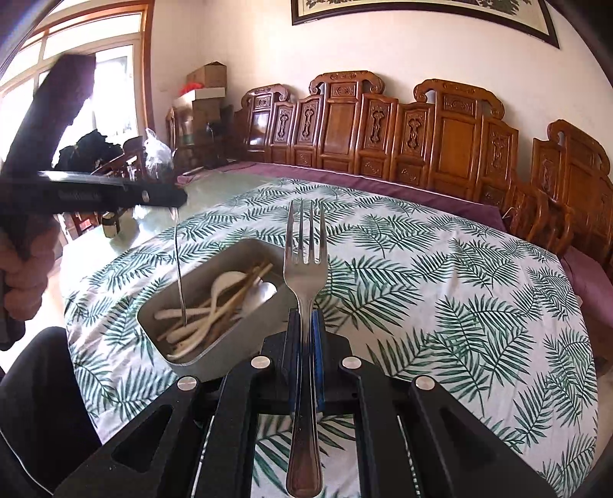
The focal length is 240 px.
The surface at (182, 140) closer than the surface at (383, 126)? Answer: no
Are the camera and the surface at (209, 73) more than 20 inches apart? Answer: yes
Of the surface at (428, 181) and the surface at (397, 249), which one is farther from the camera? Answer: the surface at (428, 181)
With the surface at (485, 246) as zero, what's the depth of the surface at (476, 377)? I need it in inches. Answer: -8.8 inches
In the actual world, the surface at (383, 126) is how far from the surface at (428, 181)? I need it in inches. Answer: 15.7 inches
